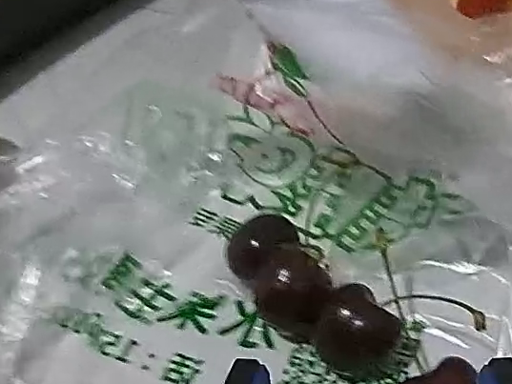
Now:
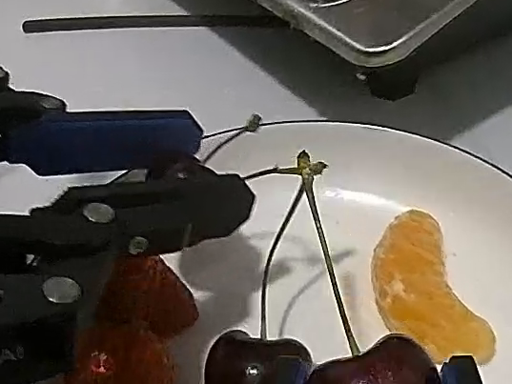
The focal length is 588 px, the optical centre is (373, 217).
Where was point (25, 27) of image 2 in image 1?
out of view
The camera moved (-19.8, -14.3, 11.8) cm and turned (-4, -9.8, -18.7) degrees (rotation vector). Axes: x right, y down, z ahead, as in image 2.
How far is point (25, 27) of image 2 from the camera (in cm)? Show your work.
Match in image 1: out of view, so can't triangulate
Estimated depth ≈ 32.6 cm
